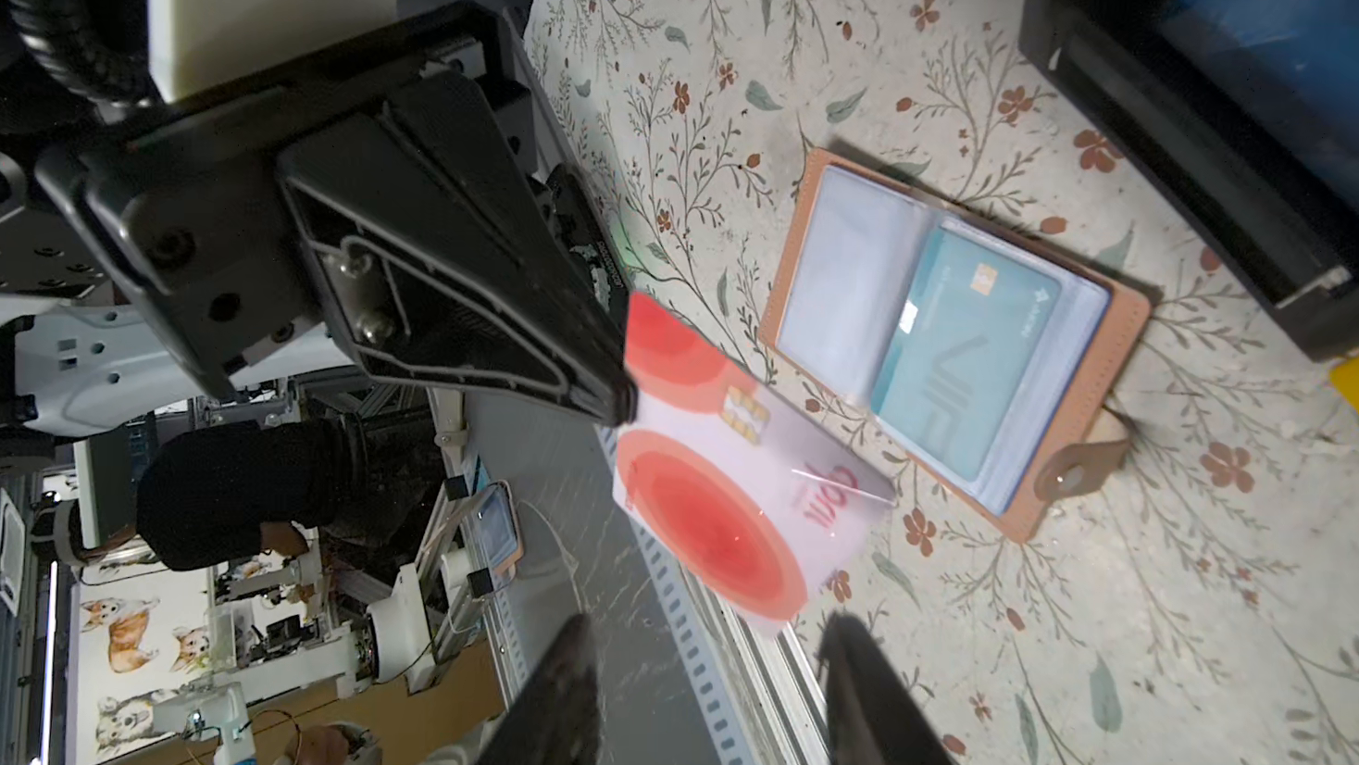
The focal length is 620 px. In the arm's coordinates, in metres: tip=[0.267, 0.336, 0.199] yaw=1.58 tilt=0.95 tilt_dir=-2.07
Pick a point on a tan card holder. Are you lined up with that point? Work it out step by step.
Tan card holder: at (1109, 332)
Going straight down, the gripper lands at: (1098, 448)
Gap right in the picture ≈ -0.007 m
Gap up in the picture ≈ 0.032 m
Picture right, in the arm's axes = (cos(yaw), sin(yaw)) = (cos(1.58), sin(1.58)) = (-0.009, 1.000)
Picture up, in the arm's axes = (-sin(yaw), cos(yaw)) = (-1.000, -0.009)
Move = gap right × picture right + gap up × picture up = -0.007 × (-0.009, 1.000) + 0.032 × (-1.000, -0.009) = (-0.032, -0.007) m
Target = tip + move = (0.267, 0.336) + (-0.032, -0.007) = (0.235, 0.329) m
Distance to move = √((-0.032)² + (-0.007)²) = 0.033 m
Lined up (within 0.02 m)? 0.033 ≥ 0.02, so no
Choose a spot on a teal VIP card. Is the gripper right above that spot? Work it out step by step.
Teal VIP card: at (966, 350)
Going straight down, the gripper lands at: (1098, 448)
Gap right in the picture ≈ -0.056 m
Gap up in the picture ≈ 0.022 m
Picture right, in the arm's axes = (cos(yaw), sin(yaw)) = (cos(1.58), sin(1.58)) = (-0.009, 1.000)
Picture up, in the arm's axes = (-sin(yaw), cos(yaw)) = (-1.000, -0.009)
Move = gap right × picture right + gap up × picture up = -0.056 × (-0.009, 1.000) + 0.022 × (-1.000, -0.009) = (-0.021, -0.056) m
Target = tip + move = (0.267, 0.336) + (-0.021, -0.056) = (0.246, 0.280) m
Distance to move = √((-0.021)² + (-0.056)²) = 0.060 m
Lined up (within 0.02 m)? 0.060 ≥ 0.02, so no
